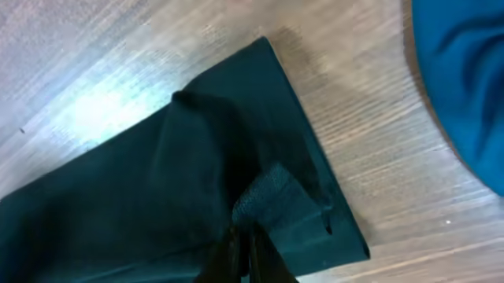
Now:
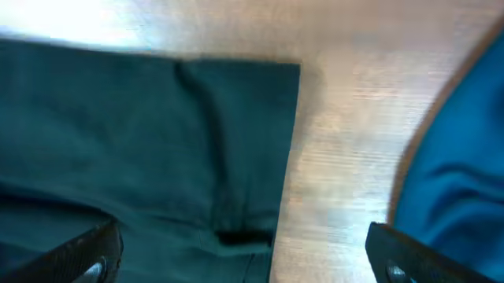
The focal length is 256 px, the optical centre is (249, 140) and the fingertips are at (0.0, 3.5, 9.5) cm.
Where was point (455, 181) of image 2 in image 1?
[468, 40]
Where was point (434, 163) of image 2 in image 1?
[436, 37]
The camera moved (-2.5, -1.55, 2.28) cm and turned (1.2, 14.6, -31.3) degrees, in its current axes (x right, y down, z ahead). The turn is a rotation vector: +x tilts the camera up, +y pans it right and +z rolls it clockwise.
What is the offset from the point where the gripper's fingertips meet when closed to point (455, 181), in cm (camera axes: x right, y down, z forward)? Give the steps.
Match in image 1: (468, 40)
Lens distortion: small
With the camera's turn undone = (468, 40) rotated by (-1.2, -14.6, 31.3) degrees = (389, 153)
Shift in x = 389 - 455 = -66 px
Pixels from centre = 389 - 249 = 140 px
Depth = (focal length × move right - pixels from centre × move ahead) / shift = (256 × (-2.5) - 140 × 2.28) / (-66) = (-640 - 319.2) / (-66) = -959.2 / (-66) = 14.5 cm
Right of the camera ≈ 11.8 cm
Down from the camera ≈ 2.4 cm
From the fingertips = (right, down, depth) - fingertips = (11.8, 2.4, 14.5) - (0.0, 3.5, 9.5) = (11.8, -1.1, 5.0) cm
Would closing now pinch that exact spot? no
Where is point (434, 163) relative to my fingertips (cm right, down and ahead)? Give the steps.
Match in image 1: (436, 37)
Lens distortion: small
With the camera's turn undone = (436, 37) rotated by (-1.2, -14.6, 31.3) degrees = (372, 137)
Shift in x = 372 - 434 = -62 px
Pixels from centre = 372 - 249 = 123 px
Depth = (focal length × move right - pixels from centre × move ahead) / shift = (256 × (-2.5) - 123 × 2.28) / (-62) = (-640 - 280.44) / (-62) = -920.44 / (-62) = 14.8 cm
Right of the camera = (x - centre x) × depth / focal length = (434 - 249) × 14.8 / 256 = 10.7 cm
Down from the camera = (y - centre y) × depth / focal length = (163 - 140) × 14.8 / 256 = 1.3 cm
From the fingertips = (right, down, depth) - fingertips = (10.7, 1.3, 14.8) - (0.0, 3.5, 9.5) = (10.7, -2.2, 5.3) cm
Would closing now pinch that exact spot? no
